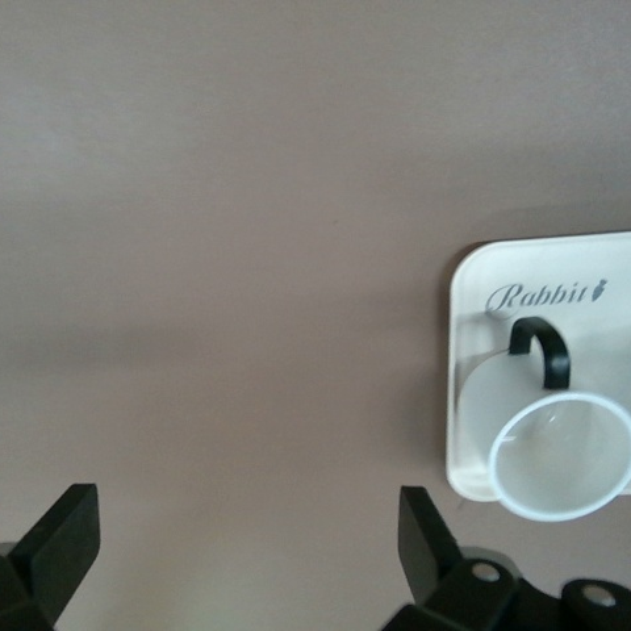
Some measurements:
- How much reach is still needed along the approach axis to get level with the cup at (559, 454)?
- 0.215 m.
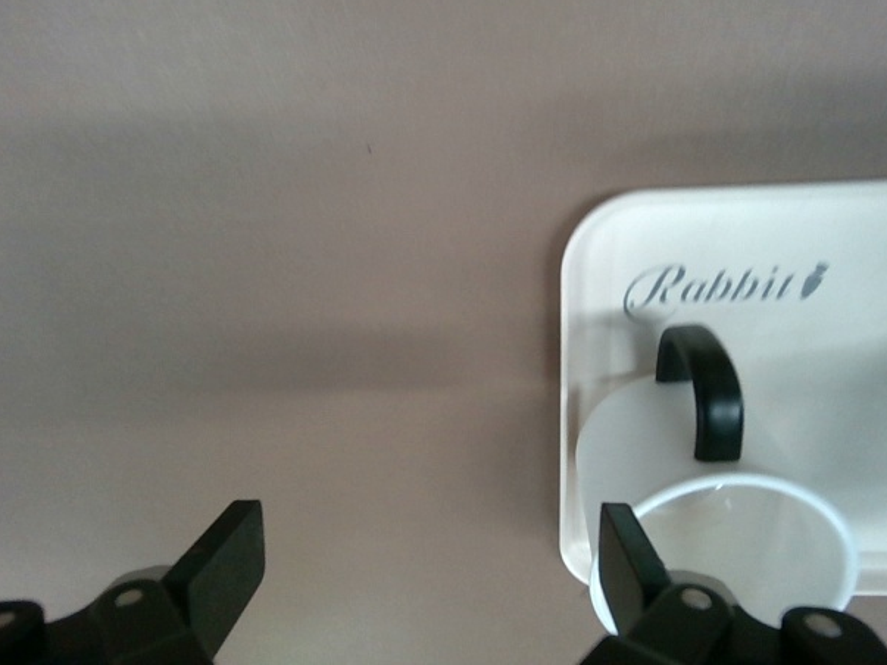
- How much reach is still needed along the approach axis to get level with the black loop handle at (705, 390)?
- 0.038 m.
